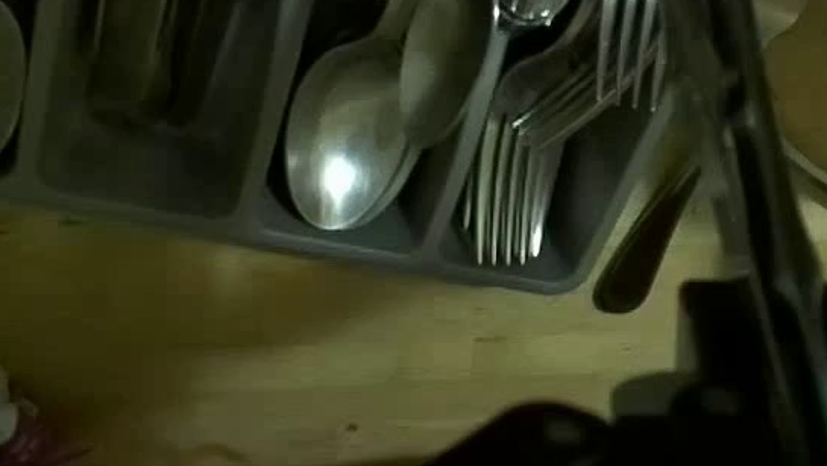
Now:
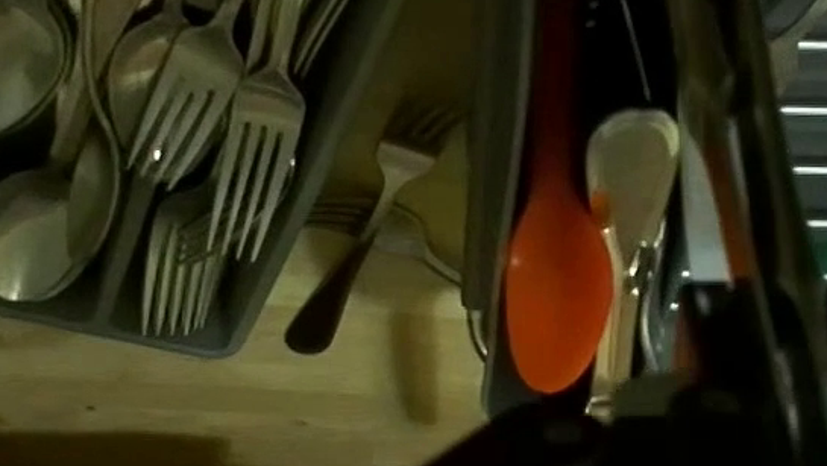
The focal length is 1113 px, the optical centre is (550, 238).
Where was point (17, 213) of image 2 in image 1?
[337, 98]
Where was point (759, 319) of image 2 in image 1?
on the gripper
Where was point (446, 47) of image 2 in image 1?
out of view
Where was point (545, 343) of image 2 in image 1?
out of view
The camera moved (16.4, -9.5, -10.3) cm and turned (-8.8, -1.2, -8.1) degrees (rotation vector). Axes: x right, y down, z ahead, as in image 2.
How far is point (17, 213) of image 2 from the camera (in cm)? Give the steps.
Same point in image 1: (337, 98)
Lens distortion: small
With the camera's turn undone = (337, 98) rotated by (8.8, 1.2, 8.1) degrees = (389, -107)
Disparity in x = 389 - 17 = 372 px
Pixels from centre = 389 - 550 = -161 px
Depth = (focal length * move right - pixels from centre * move ahead) / disparity = (1113 * 16.4 - (-161) * (-10.3)) / 372 = (18253.2 - 1658.3) / 372 = 16594.9 / 372 = 44.6 cm
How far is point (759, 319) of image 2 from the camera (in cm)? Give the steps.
Same point in image 1: it moves with the camera, so can't triangulate
Depth ≈ 14.9 cm
